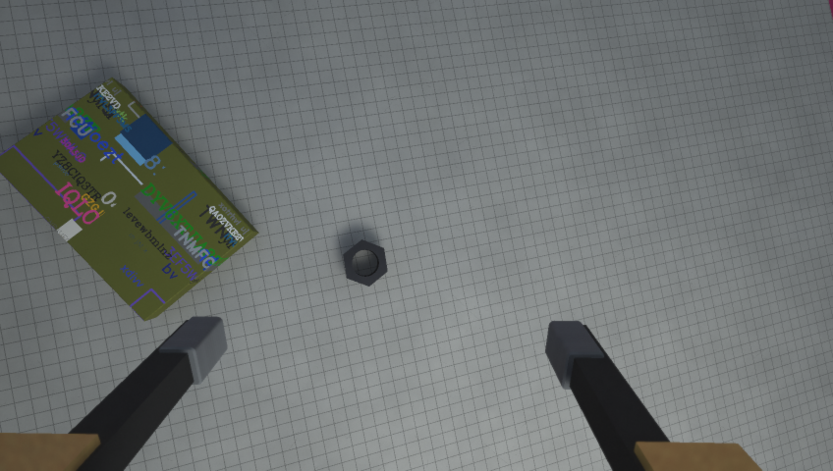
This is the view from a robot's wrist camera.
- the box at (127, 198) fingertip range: 32 cm
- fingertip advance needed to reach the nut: 24 cm
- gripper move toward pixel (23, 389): left 32 cm, down 16 cm, forward 16 cm
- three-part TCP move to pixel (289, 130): left 12 cm, up 4 cm, forward 29 cm
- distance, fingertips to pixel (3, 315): 40 cm
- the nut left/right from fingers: left 3 cm
